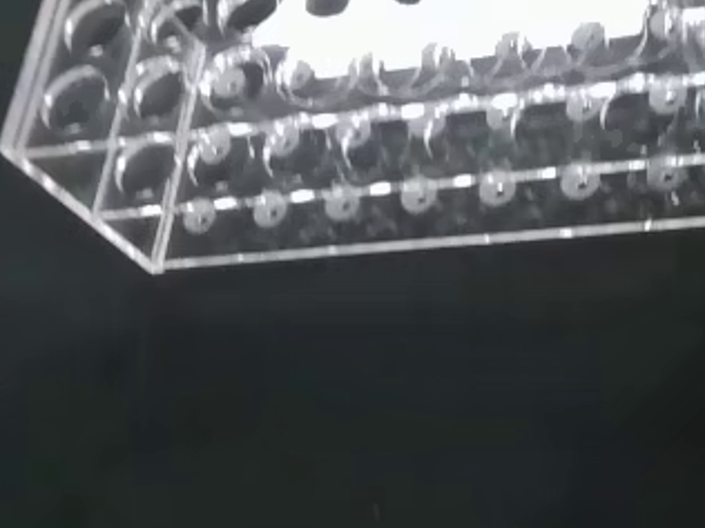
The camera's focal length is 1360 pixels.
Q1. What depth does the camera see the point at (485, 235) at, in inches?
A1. That's 14.7 inches.

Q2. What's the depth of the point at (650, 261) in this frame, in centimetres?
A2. Roughly 34.9 centimetres from the viewpoint.

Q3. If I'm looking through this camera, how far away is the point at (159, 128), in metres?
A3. It's about 0.360 metres away.

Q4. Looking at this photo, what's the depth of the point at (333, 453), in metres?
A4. Maybe 0.362 metres.

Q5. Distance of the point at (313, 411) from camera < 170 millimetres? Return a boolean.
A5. false

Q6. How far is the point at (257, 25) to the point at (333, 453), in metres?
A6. My estimate is 0.115 metres.

